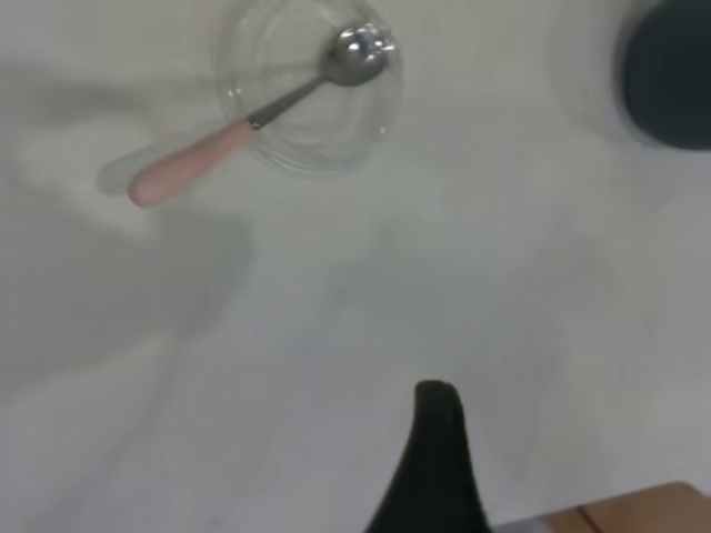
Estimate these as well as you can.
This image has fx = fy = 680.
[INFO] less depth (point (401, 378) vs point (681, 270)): point (401, 378)
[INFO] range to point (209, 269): 32 centimetres
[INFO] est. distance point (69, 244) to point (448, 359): 21 centimetres
